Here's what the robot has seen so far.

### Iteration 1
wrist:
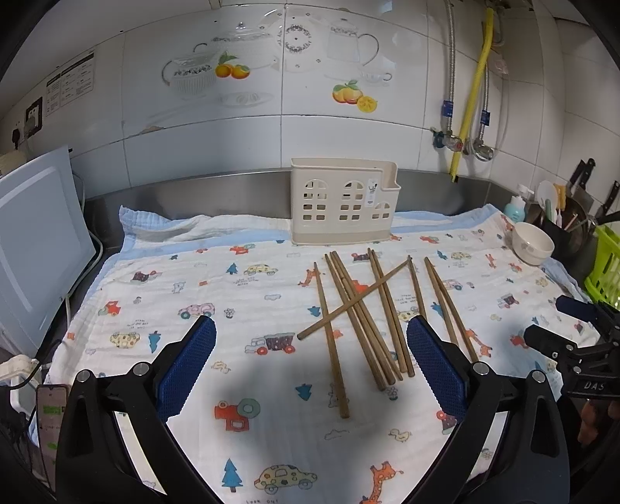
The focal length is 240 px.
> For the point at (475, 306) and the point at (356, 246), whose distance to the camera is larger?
point at (356, 246)
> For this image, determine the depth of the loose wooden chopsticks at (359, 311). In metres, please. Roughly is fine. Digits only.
0.29
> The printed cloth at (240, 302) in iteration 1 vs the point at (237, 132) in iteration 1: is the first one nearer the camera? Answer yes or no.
Yes
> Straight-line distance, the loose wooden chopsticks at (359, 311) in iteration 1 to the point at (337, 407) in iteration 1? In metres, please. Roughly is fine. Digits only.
0.13

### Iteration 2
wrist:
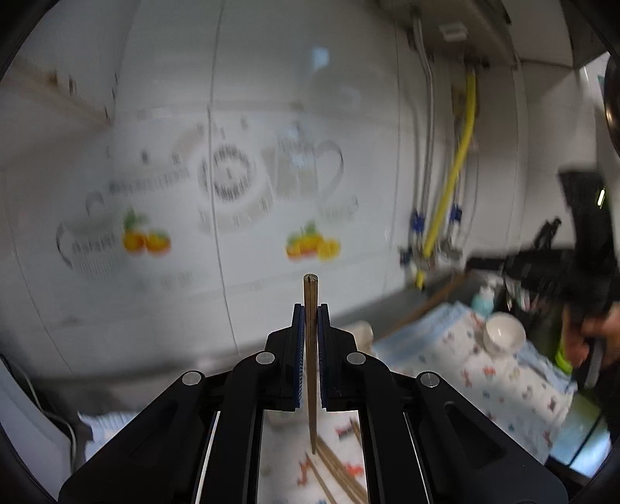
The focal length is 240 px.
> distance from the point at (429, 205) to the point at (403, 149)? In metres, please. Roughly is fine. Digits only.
0.16
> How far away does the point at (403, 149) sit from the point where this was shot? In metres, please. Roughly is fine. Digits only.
0.40
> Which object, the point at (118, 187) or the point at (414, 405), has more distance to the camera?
point at (118, 187)

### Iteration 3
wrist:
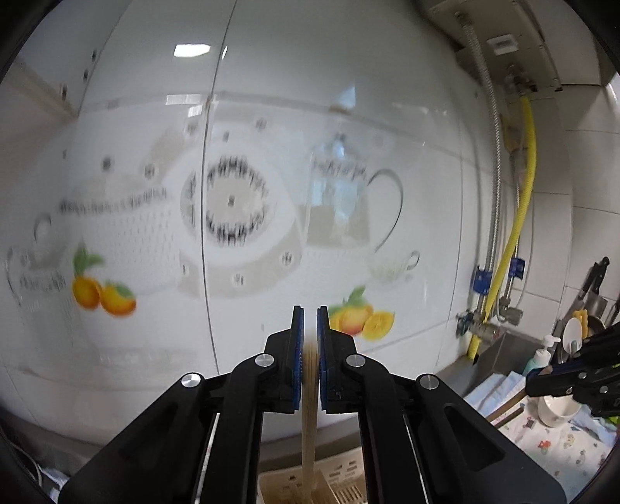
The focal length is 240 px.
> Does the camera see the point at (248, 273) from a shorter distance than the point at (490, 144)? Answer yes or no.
Yes

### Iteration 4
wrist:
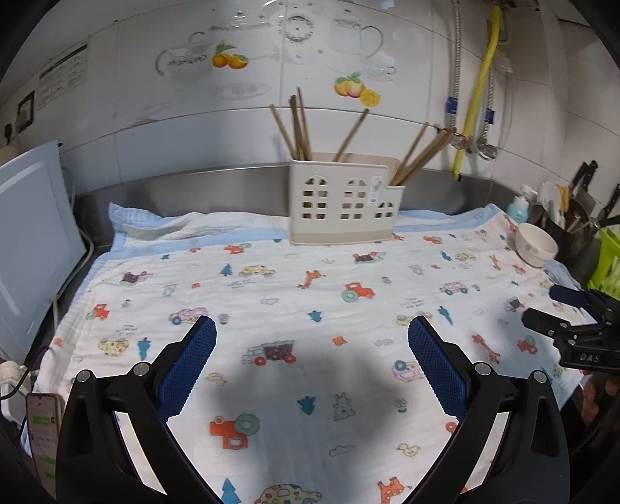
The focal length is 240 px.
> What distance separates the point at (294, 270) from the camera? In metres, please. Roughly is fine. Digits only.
0.34
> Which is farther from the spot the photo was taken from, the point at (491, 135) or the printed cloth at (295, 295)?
point at (491, 135)
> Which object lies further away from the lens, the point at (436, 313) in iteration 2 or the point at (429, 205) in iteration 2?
point at (436, 313) in iteration 2
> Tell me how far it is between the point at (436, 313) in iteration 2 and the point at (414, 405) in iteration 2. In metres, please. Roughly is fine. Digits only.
0.62
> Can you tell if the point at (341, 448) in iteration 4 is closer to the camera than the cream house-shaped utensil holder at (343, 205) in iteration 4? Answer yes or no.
Yes
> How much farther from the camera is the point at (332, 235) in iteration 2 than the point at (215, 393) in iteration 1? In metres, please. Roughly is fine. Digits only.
0.20
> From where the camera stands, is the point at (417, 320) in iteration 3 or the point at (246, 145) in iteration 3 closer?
point at (246, 145) in iteration 3
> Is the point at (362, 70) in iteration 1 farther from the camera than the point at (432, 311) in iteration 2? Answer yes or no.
No
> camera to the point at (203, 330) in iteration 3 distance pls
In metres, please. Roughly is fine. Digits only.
0.17
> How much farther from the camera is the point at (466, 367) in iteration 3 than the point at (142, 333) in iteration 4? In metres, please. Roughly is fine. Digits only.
0.14
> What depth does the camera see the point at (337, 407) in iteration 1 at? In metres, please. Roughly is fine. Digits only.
0.19
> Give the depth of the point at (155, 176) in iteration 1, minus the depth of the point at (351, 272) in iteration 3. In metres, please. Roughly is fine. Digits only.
0.16
